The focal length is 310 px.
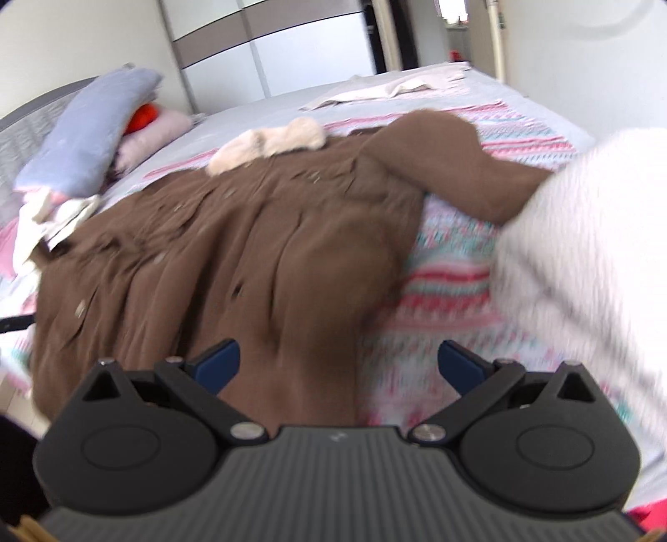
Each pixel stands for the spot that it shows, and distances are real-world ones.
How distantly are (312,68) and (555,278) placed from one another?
91.78 inches

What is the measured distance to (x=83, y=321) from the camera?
0.28 meters

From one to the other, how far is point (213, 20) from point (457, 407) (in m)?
2.73

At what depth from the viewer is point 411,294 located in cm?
24.0

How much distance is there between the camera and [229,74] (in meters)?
2.00

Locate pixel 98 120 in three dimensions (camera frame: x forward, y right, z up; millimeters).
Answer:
(879, -985, 616)

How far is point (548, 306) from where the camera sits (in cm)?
16.0

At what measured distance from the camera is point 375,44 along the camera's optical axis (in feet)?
5.83

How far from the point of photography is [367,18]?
1.65m

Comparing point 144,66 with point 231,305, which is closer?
point 231,305

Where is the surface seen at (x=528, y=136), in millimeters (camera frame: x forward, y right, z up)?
(422, 331, 229)

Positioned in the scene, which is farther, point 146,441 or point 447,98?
point 447,98

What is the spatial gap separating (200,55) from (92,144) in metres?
1.62

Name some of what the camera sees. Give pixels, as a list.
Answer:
- white fluffy garment [583,258]

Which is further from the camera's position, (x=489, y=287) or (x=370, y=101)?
(x=370, y=101)

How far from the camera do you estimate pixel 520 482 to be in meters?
0.04

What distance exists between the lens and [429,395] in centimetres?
18.2

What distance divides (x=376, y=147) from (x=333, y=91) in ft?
3.14
